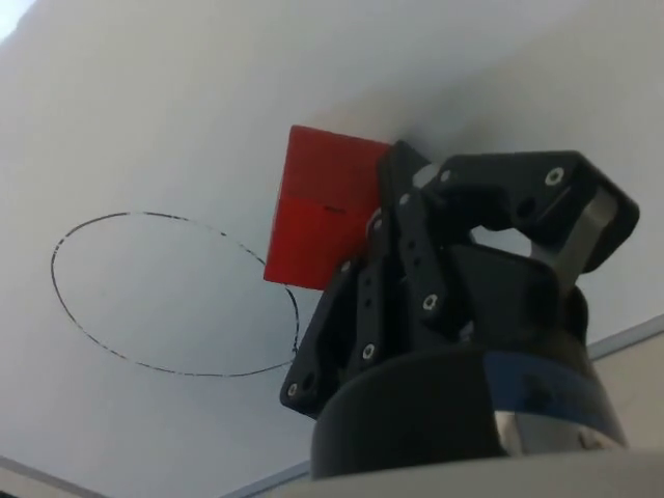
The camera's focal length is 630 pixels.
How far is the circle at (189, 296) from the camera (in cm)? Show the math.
Actual span ≈ 13.8 cm
Edges: (52, 274), (297, 315)
Span in pixels = √((297 − 52)² + (315 − 274)²) = 248 px
Distance = focal length × actual span ÷ span in pixels = 630 × 13.8 ÷ 248 = 35.1 cm
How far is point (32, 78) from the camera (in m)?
0.265
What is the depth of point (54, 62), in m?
0.259
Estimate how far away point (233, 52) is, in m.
0.252
